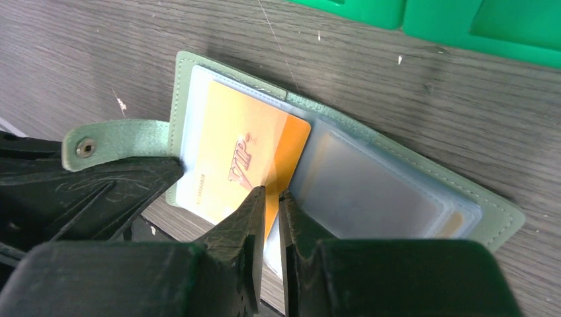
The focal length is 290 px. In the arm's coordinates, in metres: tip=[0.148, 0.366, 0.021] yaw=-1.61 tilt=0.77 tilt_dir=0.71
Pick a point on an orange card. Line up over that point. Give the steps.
Orange card: at (254, 137)
Going straight down, the gripper lands at: (271, 196)
Gap right in the image ≈ -0.006 m
Gap up in the image ≈ 0.032 m
Image right, in the arm's axes = (cos(yaw), sin(yaw)) = (cos(-1.61), sin(-1.61)) = (-0.039, -0.999)
Image up, in the arm's axes = (-sin(yaw), cos(yaw)) = (0.999, -0.039)
Move = gap right * image right + gap up * image up = -0.006 * (-0.039, -0.999) + 0.032 * (0.999, -0.039) = (0.032, 0.005) m
Target = tip + move = (0.148, 0.366) + (0.032, 0.005) = (0.180, 0.371) m
Length of the move = sqrt(0.032^2 + 0.005^2) = 0.032 m
Lined up to begin with (within 0.02 m)? 0.032 >= 0.02, so no
